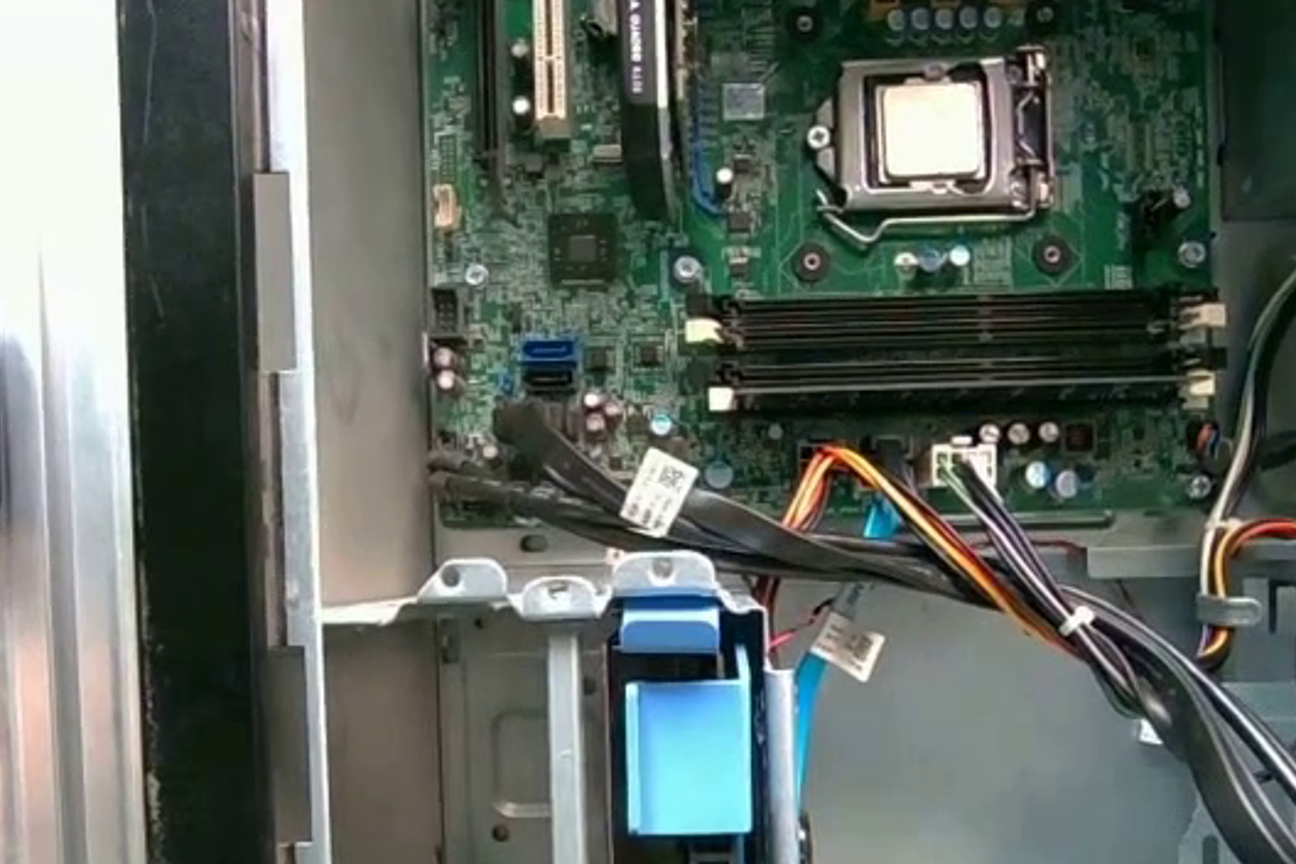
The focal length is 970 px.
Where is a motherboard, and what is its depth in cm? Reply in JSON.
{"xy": [757, 222], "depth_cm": 30.2}
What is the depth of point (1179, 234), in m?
0.30
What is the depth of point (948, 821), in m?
0.32
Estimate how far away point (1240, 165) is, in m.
0.30
